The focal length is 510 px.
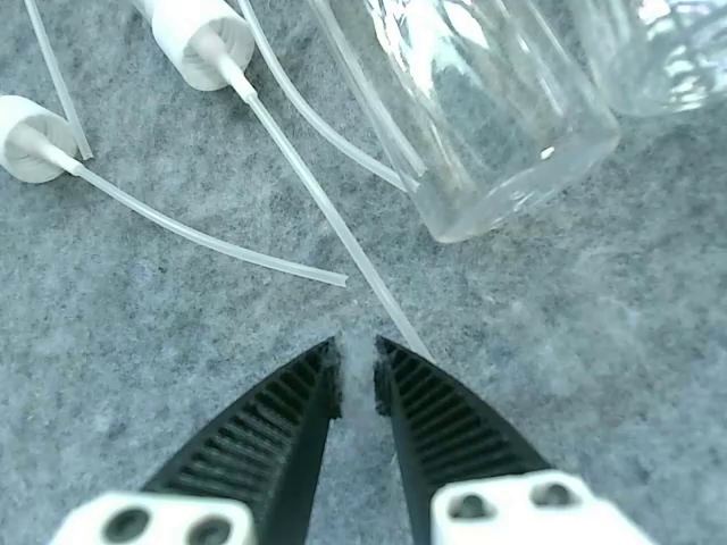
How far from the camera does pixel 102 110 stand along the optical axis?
15.9 cm

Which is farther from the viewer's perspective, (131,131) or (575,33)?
(131,131)

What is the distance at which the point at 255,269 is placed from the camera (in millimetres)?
146

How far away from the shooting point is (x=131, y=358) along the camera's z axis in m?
0.156

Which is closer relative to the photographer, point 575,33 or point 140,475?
point 575,33

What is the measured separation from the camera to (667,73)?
0.380ft

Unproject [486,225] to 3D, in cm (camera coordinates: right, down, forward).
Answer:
(3.1, -1.2, 12.8)

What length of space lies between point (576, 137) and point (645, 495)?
84 mm

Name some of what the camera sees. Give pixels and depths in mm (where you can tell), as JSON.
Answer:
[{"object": "dip tube", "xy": [334, 217], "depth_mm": 140}, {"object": "clear bottle", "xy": [490, 136]}, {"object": "grey mat", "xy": [136, 340], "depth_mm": 155}]

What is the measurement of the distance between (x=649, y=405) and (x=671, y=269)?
0.032 m

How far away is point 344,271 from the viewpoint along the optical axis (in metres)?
0.139

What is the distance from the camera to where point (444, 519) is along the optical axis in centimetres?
7.1

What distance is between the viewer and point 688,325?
0.382 ft

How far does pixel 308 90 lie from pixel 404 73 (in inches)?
1.08

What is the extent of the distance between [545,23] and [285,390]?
106mm

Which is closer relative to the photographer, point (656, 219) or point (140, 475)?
point (656, 219)

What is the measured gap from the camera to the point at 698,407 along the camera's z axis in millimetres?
115

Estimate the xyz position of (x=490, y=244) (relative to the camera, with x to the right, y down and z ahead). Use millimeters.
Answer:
(32, -7, 129)
